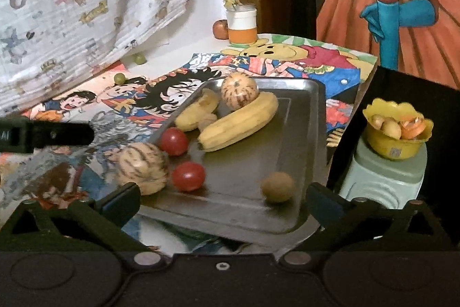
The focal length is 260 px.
* **the small brown fruit at pixel (277, 187)/the white-and-orange jar farther from lens:** The white-and-orange jar.
* **closer to camera (the grey metal tray vs the pale green stand):** The grey metal tray.
* **grip width for the small brown fruit at pixel (277, 187):** 1 in.
* **the small orange fruit at pixel (220, 29) depth value:** 28 in.
* **distance camera to the striped round fruit at pixel (239, 91):** 13 in.
